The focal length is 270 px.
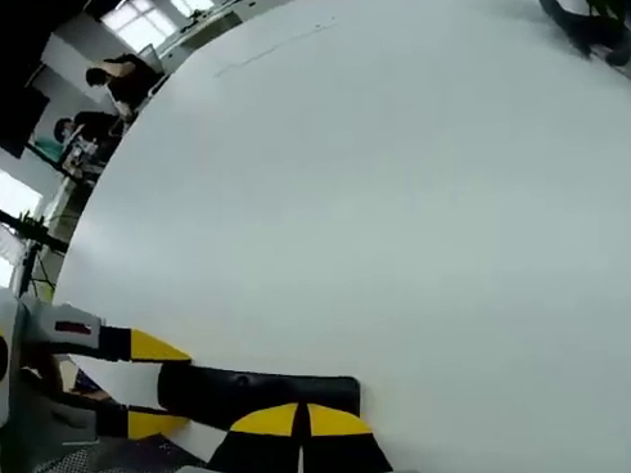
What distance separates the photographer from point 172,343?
0.184 meters

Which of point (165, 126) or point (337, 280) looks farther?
point (165, 126)

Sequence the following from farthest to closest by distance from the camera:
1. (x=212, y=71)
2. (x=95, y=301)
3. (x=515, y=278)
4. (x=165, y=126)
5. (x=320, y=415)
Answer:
(x=212, y=71)
(x=165, y=126)
(x=95, y=301)
(x=515, y=278)
(x=320, y=415)

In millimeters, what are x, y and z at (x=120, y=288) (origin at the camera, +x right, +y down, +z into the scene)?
(-234, 55, 260)

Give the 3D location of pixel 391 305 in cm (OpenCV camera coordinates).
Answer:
(4.0, 3.5, 13.5)

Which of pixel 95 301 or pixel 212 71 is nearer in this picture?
pixel 95 301

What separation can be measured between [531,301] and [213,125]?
380 mm

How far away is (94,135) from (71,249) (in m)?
1.943

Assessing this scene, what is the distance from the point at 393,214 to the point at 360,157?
0.185 feet

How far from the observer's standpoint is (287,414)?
3.32 inches

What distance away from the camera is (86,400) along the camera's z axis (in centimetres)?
10.3

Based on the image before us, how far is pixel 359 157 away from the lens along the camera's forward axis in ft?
0.630

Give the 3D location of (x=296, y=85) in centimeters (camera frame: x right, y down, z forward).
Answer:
(-2.0, -18.2, 28.8)

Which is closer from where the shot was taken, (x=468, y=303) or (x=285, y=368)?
(x=468, y=303)

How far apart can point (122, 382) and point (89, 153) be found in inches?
87.41

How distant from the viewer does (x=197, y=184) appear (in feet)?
0.894

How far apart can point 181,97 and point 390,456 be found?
69.2cm

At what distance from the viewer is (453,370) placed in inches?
4.16

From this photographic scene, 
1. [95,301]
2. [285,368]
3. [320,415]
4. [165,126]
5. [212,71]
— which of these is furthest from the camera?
[212,71]

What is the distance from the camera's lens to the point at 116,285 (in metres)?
0.269

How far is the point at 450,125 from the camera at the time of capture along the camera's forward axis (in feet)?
0.571

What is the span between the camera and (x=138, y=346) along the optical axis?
13.8 centimetres

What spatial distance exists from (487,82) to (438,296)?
0.668ft
